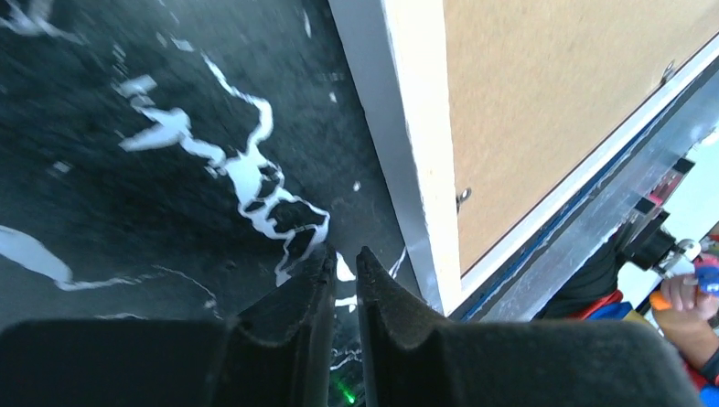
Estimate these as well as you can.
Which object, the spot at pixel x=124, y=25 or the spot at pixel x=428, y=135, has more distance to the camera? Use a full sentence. Of the spot at pixel x=124, y=25 and the spot at pixel x=428, y=135, the one farther from the camera is the spot at pixel x=428, y=135.
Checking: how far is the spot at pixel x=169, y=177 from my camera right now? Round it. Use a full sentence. Relative to the camera, the spot at pixel x=169, y=177 sits at a depth of 3 inches.
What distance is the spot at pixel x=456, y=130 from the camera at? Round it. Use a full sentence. From the viewpoint of this photo, the spot at pixel x=456, y=130 is 6 inches away.
